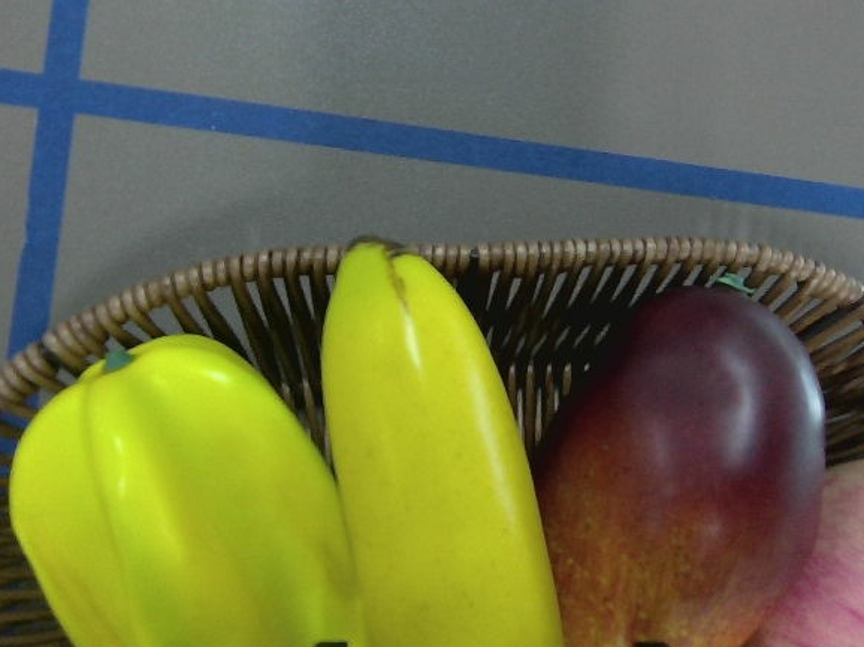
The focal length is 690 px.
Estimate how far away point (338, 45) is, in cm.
20.8
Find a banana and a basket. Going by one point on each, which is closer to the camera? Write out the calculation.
Banana: pixel (447, 543), depth ~ 13.4 cm
Basket: pixel (543, 301), depth ~ 18.6 cm
Depths: 13.4 < 18.6
Closer: banana
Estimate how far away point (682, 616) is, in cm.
15.2
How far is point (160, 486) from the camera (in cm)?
13.2
